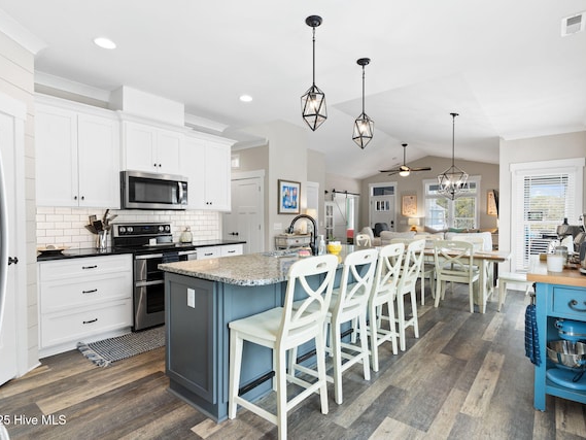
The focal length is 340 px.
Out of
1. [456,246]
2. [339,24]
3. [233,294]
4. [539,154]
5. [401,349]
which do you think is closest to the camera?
[233,294]

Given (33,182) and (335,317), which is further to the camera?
(33,182)

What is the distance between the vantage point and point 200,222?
4940 millimetres

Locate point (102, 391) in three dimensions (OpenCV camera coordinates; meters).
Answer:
(-1.33, 1.19, 2.38)

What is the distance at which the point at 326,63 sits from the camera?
122 inches

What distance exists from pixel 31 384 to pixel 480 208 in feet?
38.6

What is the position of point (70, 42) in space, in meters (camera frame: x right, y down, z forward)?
(-1.81, -1.44, 2.78)

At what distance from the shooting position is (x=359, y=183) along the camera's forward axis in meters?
13.1

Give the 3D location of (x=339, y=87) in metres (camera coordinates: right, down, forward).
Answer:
(0.51, -1.46, 3.68)

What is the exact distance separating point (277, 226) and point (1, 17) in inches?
171

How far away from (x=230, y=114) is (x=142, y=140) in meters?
1.30

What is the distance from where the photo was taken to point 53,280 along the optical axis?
2951mm

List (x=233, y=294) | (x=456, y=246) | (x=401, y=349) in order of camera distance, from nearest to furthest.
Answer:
(x=233, y=294), (x=401, y=349), (x=456, y=246)

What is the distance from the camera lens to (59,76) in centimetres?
343

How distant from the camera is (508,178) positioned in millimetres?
5584

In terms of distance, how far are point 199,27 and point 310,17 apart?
0.85m

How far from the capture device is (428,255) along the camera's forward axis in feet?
15.4

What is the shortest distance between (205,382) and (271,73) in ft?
9.10

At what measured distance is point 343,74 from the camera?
11.0 ft

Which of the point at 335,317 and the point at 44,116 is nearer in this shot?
the point at 335,317

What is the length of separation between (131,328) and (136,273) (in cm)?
58

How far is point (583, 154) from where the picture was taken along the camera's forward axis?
4932 millimetres

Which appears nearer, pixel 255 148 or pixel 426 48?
pixel 426 48
